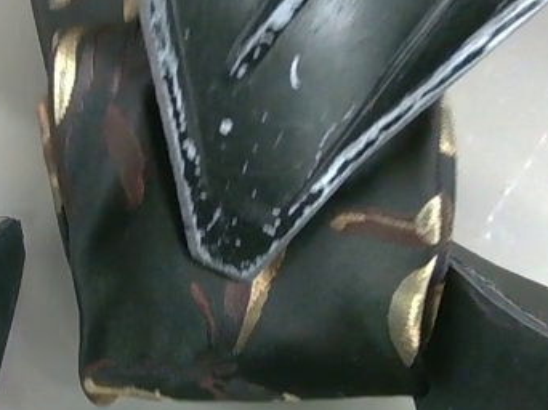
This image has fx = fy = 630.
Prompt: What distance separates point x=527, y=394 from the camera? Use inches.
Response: 3.5in

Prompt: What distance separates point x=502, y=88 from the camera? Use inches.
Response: 6.5in

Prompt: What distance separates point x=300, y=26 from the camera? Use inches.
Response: 3.2in

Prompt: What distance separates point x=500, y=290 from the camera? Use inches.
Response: 4.1in

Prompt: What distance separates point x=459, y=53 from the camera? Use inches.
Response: 3.4in

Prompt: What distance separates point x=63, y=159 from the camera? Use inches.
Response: 3.8in

